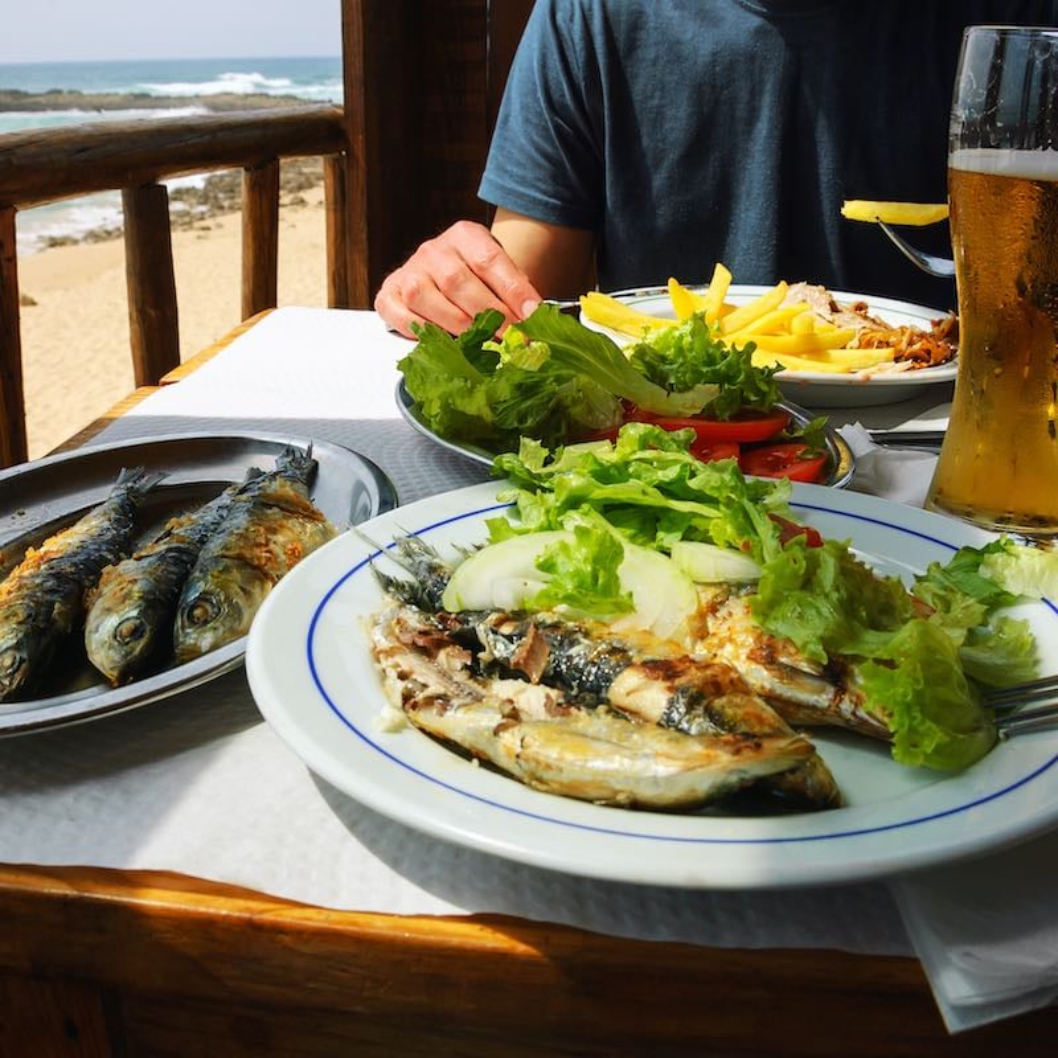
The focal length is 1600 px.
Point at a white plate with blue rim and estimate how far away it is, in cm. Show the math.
Pixel: (819, 381)
Edges: (581, 315), (954, 376)
Size in pixels = √((954 − 581)² + (376 − 315)²) = 378 px
Real size ≈ 22.4 cm
Depth = focal length × real size / size in pixels = 1600 × 22.4 / 378 = 94.8 cm
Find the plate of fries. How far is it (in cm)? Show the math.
Pixel: (798, 333)
Edges: (581, 299), (954, 363)
Size in pixels = √((954 − 581)² + (363 − 299)²) = 378 px
Real size ≈ 23.6 cm
Depth = focal length × real size / size in pixels = 1600 × 23.6 / 378 = 99.9 cm
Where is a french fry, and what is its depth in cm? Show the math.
Pixel: (824, 360)
Edges: (753, 361), (892, 359)
Size in pixels = √((892 − 753)² + (361 − 359)²) = 139 px
Real size ≈ 8.4 cm
Depth = focal length × real size / size in pixels = 1600 × 8.4 / 139 = 96.7 cm
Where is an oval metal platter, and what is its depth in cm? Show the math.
Pixel: (487, 458)
Edges: (404, 418), (852, 454)
Size in pixels = √((852 − 404)² + (454 − 418)²) = 449 px
Real size ≈ 23.7 cm
Depth = focal length × real size / size in pixels = 1600 × 23.7 / 449 = 84.5 cm
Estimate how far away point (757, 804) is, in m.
0.593
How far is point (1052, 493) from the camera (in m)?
0.789
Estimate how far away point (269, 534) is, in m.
0.737
